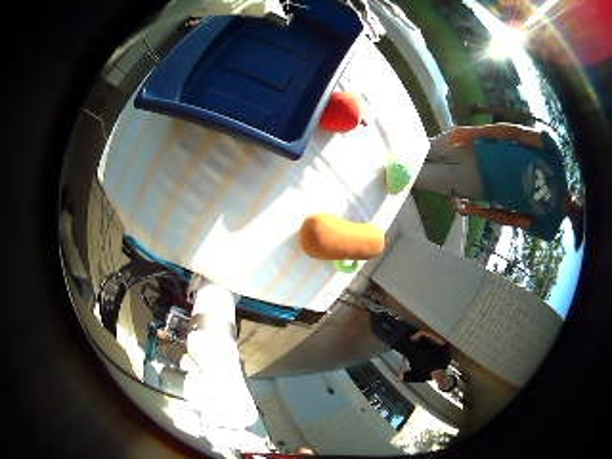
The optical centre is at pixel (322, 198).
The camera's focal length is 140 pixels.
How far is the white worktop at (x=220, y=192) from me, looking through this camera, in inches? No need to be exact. The white worktop at (x=220, y=192) appears at a camera distance of 8 in.
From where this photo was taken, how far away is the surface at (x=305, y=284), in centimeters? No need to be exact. The surface at (x=305, y=284) has a depth from the camera of 33 cm.
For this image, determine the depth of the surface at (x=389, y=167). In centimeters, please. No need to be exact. The surface at (x=389, y=167) is at a depth of 32 cm.
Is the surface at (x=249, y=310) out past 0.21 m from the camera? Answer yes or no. Yes
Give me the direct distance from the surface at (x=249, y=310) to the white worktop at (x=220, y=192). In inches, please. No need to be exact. Going straight from the surface at (x=249, y=310) to the white worktop at (x=220, y=192) covers 15 in.
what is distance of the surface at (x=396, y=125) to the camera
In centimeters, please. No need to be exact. The distance between the lens and the surface at (x=396, y=125) is 35 cm.
